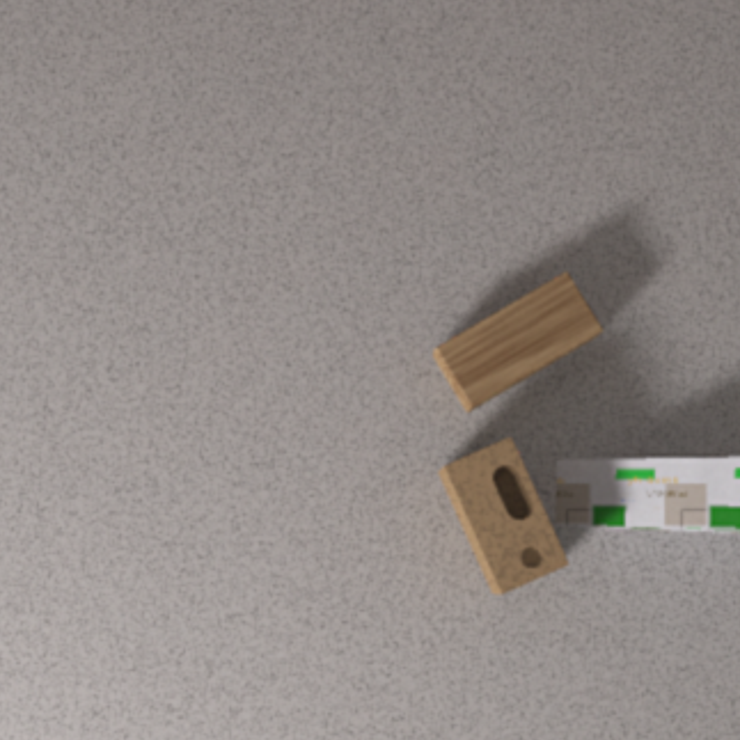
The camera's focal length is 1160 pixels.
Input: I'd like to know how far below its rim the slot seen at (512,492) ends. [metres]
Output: 0.03 meters.
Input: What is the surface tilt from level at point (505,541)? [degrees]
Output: 0 deg.
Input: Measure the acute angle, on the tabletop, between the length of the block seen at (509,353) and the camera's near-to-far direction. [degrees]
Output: 56 deg.
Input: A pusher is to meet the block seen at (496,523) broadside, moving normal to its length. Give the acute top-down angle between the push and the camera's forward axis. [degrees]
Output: 66 deg.
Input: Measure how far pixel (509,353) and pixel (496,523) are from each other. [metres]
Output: 0.15 meters.
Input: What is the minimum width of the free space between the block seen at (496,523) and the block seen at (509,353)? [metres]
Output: 0.04 meters.
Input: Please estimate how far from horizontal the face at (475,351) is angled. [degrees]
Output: 0 deg.
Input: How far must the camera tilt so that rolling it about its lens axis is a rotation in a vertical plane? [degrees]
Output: 80 deg.
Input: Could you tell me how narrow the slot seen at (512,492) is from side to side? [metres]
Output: 0.02 meters.
